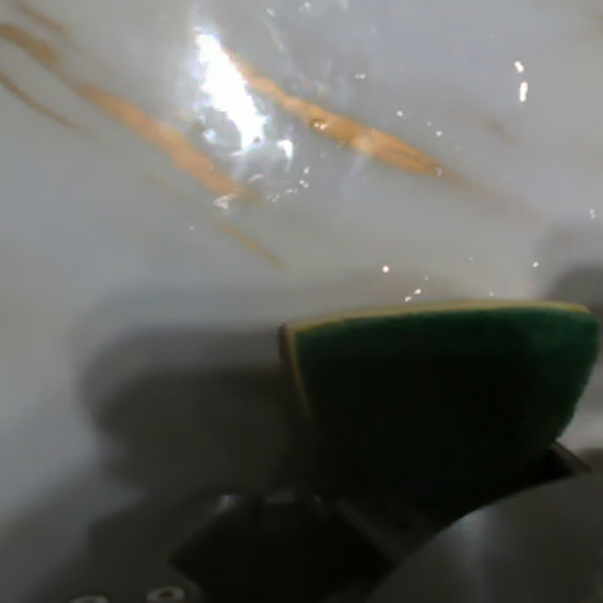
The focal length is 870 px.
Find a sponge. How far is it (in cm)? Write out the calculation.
Location: (442, 383)
Opposite edges: (311, 419), (577, 401)
Size in pixels = √((577 - 311)² + (419 - 401)²) = 267 px
Actual size ≈ 4.9 cm
Depth = focal length × actual size / size in pixels = 870 × 4.9 / 267 = 16.0 cm
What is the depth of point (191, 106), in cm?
20.8
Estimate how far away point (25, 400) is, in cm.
20.7
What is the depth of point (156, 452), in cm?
21.1
